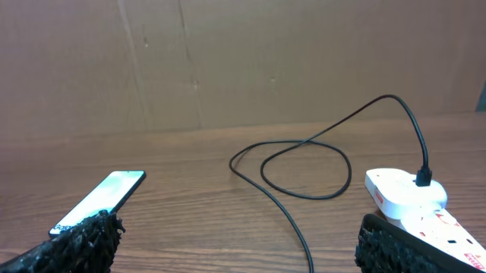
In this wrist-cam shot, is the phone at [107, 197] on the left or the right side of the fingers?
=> Hmm, left.
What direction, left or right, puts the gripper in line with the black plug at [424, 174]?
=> Right.
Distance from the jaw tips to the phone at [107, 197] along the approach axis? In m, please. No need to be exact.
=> Still 0.26 meters.
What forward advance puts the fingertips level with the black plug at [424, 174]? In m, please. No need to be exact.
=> 0.16 meters forward.
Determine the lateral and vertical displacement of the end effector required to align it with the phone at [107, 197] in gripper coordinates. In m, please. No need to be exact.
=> You'd move 0.23 meters left and 0.19 meters down.
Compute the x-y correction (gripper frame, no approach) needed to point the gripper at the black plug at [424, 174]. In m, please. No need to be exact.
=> It's 0.21 meters right and 0.08 meters down.
